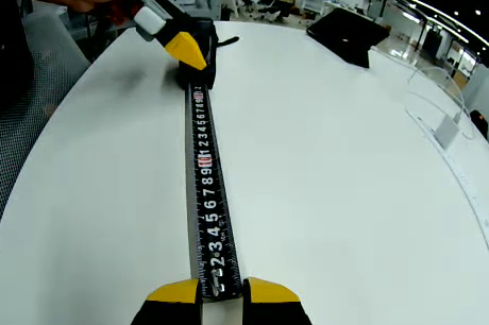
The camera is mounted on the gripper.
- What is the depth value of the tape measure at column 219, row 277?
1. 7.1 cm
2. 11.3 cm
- 2.
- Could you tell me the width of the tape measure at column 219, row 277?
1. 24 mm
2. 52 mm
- 1.
